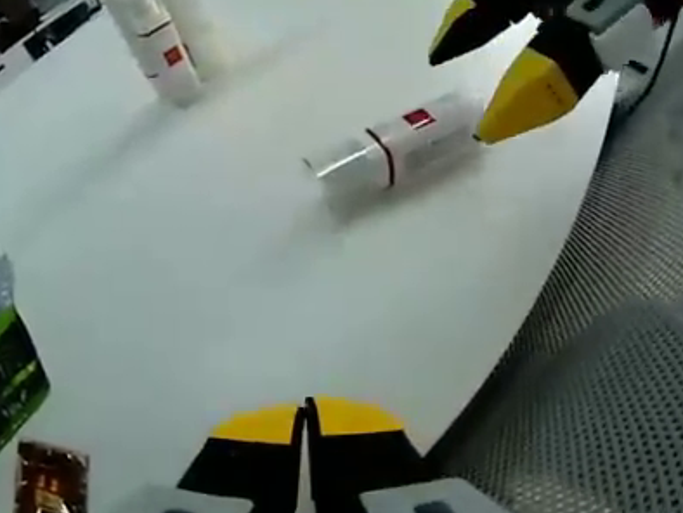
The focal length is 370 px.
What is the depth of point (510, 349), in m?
0.14
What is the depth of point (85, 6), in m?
2.10
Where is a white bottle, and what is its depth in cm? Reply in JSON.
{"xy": [387, 153], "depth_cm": 18.6}
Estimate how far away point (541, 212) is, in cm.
17.3
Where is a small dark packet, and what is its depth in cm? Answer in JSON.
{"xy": [52, 477], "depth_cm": 13.8}
